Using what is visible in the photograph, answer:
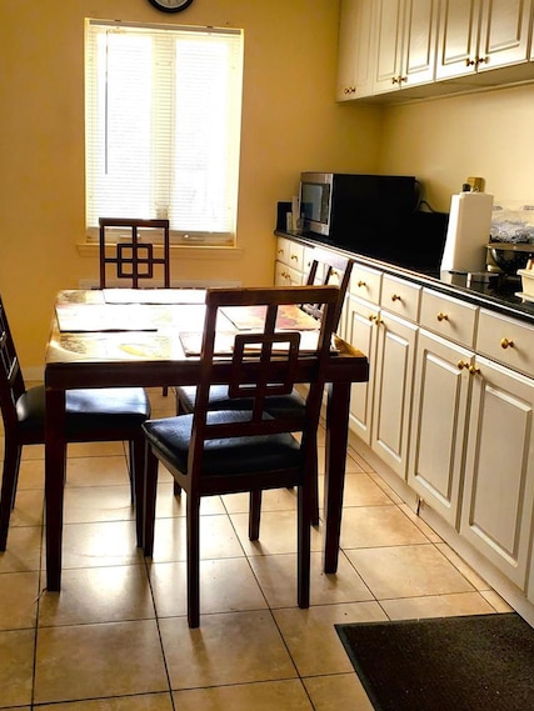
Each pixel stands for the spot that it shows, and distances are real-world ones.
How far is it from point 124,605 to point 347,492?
1.19 meters

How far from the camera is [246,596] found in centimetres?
238

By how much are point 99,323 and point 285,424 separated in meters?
0.75

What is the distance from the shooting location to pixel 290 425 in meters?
2.19

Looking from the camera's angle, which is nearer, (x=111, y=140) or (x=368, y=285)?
(x=368, y=285)

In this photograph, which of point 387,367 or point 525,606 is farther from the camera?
point 387,367

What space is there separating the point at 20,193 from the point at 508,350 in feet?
9.85

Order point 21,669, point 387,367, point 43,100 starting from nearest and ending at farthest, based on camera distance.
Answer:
point 21,669 < point 387,367 < point 43,100

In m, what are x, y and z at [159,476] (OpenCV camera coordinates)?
(-0.46, 0.51, 3.23)

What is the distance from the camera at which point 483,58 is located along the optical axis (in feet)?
9.44

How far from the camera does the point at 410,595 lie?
2.44 meters

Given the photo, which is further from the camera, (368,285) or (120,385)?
(368,285)

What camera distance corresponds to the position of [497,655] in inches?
85.1

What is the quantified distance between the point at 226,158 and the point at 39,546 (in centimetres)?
273

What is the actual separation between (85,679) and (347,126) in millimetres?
3562

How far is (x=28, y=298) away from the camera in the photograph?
4.36 m

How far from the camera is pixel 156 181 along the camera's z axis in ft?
14.6

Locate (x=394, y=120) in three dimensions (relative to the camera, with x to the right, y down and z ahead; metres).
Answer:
(0.76, -1.40, 4.47)

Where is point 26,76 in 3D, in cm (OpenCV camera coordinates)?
(-133, -154, 408)

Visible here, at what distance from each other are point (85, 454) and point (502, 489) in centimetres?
186

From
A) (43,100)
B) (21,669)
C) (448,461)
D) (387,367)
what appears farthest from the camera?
(43,100)

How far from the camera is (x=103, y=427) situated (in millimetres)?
2454

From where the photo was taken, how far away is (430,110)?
399cm
